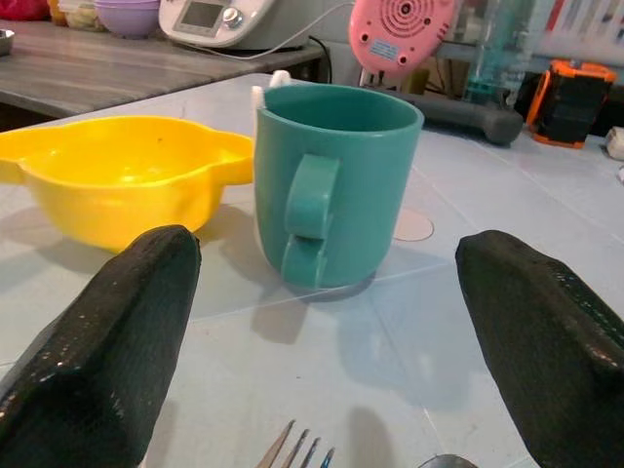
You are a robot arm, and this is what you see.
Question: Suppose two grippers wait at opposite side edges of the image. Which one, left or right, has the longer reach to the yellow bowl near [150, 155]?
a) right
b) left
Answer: a

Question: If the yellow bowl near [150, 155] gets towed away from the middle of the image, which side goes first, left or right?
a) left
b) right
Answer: a

